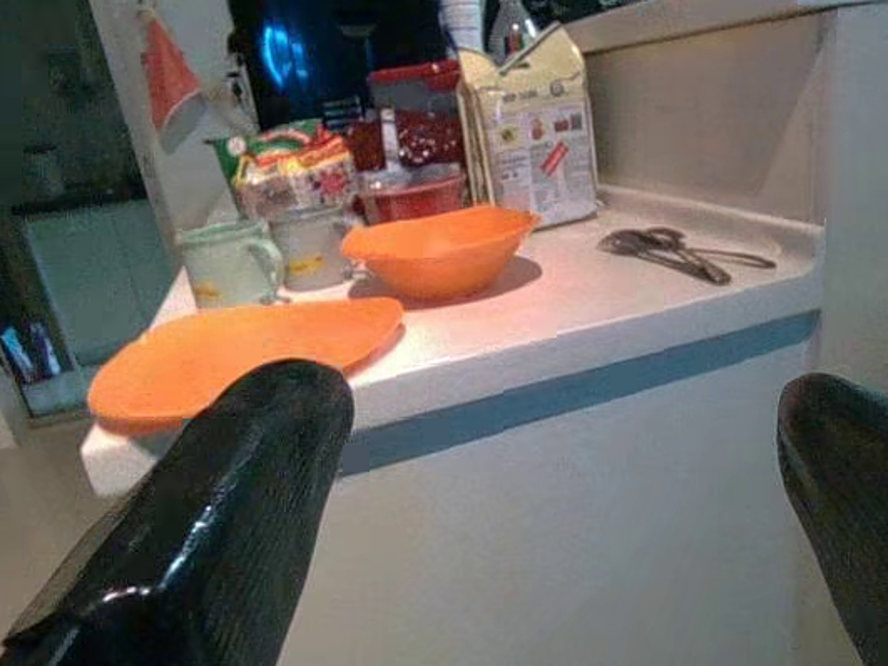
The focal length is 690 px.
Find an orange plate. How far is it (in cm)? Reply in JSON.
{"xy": [243, 355], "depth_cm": 52.3}
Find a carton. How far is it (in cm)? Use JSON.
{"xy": [537, 129], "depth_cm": 80.7}
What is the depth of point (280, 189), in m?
0.800
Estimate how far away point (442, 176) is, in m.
0.851
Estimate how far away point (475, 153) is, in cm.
83.0
